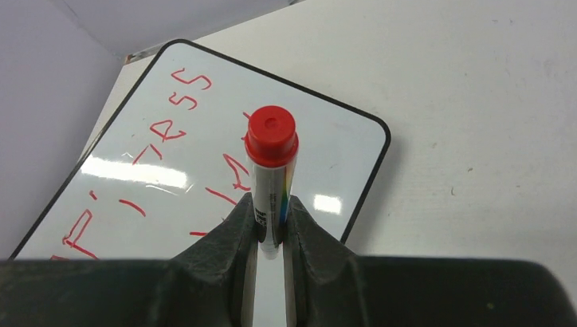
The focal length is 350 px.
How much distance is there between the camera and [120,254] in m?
0.34

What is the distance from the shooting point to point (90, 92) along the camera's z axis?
0.87m

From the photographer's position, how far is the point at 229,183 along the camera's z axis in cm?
36.5

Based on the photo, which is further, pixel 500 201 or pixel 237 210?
pixel 500 201

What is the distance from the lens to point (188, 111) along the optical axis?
1.300 ft

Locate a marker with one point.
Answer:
(270, 168)

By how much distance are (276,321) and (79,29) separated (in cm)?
89.4

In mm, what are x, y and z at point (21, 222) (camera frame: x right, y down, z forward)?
(-576, 126, 718)

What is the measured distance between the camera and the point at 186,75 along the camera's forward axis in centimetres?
41.4

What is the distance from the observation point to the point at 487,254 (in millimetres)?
307

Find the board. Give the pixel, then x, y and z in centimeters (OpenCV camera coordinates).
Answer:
[316,160], at (3.0, -0.3, 37.9)

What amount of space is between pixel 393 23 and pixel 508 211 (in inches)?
11.98

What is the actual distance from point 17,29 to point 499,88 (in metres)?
0.93

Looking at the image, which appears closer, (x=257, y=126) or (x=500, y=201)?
(x=257, y=126)

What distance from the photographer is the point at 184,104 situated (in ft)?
1.31

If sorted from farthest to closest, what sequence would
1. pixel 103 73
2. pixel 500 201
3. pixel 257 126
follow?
pixel 103 73, pixel 500 201, pixel 257 126

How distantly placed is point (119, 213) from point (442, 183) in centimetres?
33.1

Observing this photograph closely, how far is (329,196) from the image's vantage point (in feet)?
1.20

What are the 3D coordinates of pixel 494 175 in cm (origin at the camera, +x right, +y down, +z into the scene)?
(19.6, 1.2, 33.3)
